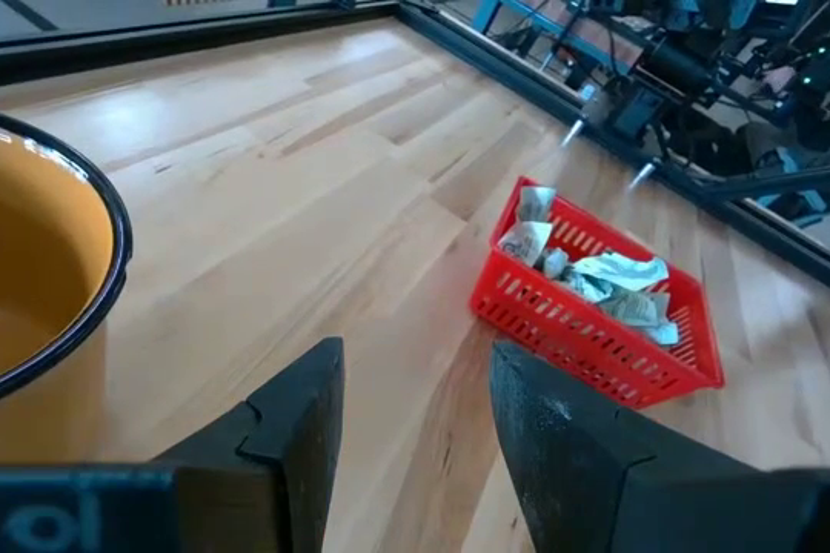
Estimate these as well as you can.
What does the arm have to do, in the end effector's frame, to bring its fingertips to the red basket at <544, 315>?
8.8 cm right / 6.6 cm down / 17.6 cm forward
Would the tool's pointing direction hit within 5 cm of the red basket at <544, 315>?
no
